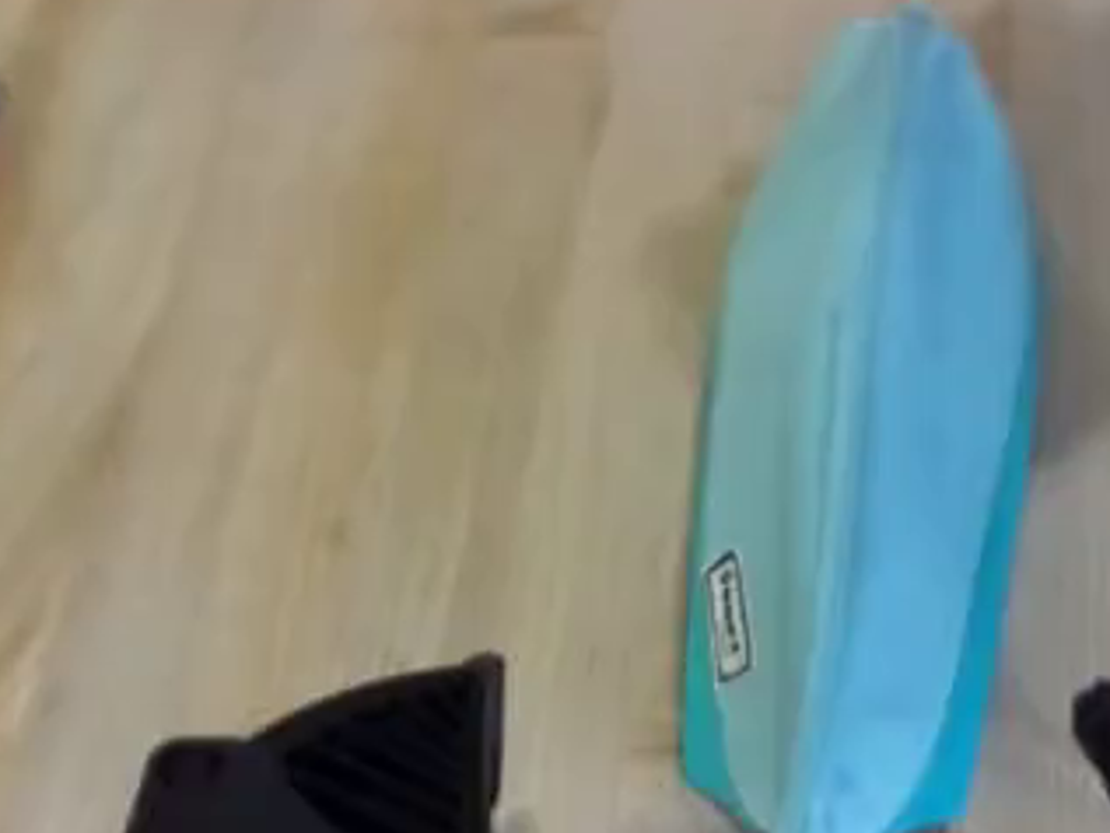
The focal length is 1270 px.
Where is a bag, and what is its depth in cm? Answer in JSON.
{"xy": [870, 442], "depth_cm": 30.0}
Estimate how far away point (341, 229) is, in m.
0.44
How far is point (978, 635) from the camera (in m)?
0.34
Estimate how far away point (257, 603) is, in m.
0.40
